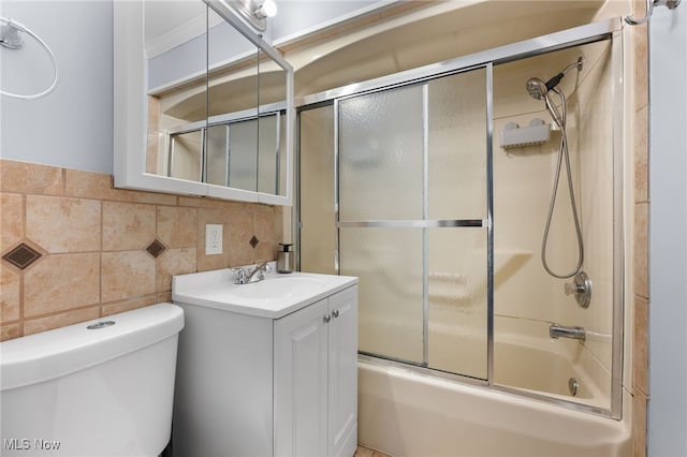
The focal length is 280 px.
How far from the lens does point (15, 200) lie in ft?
2.26

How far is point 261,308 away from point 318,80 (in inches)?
65.0

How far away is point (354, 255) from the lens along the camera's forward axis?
69.2 inches

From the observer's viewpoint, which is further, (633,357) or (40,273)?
(633,357)

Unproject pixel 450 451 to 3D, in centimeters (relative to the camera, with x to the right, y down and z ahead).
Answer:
(49, 103, 130)

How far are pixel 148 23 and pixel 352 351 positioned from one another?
1458mm

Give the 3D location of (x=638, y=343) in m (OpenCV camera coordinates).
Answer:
(1.08, 0.42, 1.03)

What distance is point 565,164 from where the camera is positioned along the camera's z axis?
5.72ft

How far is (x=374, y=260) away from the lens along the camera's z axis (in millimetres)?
1742

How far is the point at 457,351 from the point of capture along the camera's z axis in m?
1.52

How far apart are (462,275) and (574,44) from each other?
1173 millimetres

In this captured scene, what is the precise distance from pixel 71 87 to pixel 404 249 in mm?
1506

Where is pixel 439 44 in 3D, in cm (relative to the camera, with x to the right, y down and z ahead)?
(55, -106, 162)

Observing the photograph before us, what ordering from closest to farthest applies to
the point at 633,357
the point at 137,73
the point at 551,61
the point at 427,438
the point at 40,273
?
the point at 40,273 → the point at 137,73 → the point at 633,357 → the point at 427,438 → the point at 551,61

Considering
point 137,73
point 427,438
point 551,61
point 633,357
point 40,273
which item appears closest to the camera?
point 40,273

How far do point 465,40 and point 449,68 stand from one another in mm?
323

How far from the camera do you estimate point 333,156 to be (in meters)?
1.79

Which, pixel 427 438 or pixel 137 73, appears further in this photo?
pixel 427 438

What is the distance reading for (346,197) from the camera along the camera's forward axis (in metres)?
1.75

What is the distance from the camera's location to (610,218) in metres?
1.22

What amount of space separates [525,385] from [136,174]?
79.2 inches

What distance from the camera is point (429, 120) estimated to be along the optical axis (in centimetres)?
155

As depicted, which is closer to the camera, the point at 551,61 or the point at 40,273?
the point at 40,273
